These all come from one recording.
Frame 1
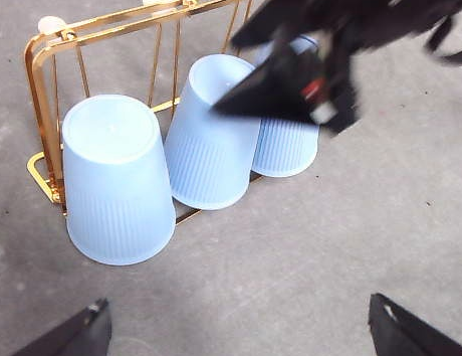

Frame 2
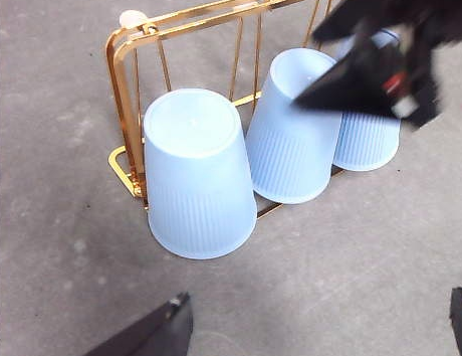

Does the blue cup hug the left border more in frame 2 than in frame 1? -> No
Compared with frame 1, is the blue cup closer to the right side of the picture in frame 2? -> Yes
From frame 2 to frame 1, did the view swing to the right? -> Yes
